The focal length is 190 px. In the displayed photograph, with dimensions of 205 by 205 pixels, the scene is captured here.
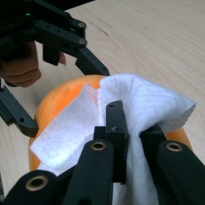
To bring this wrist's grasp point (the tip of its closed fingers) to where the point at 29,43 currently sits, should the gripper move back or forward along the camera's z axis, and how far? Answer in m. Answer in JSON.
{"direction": "forward", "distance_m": 0.090}

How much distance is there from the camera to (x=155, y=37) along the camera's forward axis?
0.375 metres

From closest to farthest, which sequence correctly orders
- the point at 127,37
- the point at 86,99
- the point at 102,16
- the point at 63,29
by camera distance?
1. the point at 86,99
2. the point at 63,29
3. the point at 127,37
4. the point at 102,16

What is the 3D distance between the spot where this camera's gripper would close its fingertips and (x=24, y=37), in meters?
0.124

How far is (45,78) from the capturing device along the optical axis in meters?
0.336

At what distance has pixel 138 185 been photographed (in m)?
0.070

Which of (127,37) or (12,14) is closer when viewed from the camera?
(12,14)

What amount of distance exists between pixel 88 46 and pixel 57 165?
0.322 m

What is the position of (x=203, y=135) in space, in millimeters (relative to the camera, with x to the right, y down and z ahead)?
(123, 40, 222)

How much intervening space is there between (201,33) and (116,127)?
0.375m

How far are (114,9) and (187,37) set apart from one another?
223 mm

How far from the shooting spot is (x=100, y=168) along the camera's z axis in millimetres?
56

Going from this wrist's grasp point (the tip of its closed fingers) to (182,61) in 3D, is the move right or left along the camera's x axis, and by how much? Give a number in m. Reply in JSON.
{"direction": "right", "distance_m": 0.127}

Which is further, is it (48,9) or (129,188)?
(48,9)

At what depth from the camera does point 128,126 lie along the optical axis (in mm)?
85

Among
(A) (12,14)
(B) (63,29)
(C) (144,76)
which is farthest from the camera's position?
(C) (144,76)

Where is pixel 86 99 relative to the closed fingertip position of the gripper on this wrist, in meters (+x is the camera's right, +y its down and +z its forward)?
(-0.021, -0.008, 0.003)

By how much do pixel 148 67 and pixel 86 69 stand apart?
16.8cm

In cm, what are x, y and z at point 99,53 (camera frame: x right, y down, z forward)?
(-0.6, -9.6, 36.4)

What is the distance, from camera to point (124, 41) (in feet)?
1.246

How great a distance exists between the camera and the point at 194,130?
0.748 ft

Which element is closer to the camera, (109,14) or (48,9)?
(48,9)

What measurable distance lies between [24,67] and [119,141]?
6.60 inches

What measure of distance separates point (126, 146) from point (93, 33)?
1.257 ft

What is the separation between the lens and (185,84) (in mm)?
281

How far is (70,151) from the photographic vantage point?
10.0cm

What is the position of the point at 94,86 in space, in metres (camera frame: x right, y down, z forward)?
(-0.006, -0.012, 0.130)
